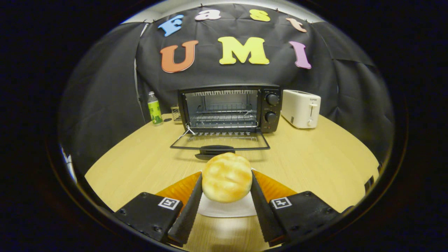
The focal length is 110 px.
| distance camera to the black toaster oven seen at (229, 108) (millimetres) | 569 |
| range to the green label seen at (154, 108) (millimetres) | 491 |
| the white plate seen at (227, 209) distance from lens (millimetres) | 146 |
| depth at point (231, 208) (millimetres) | 147 |
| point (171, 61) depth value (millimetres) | 622 |
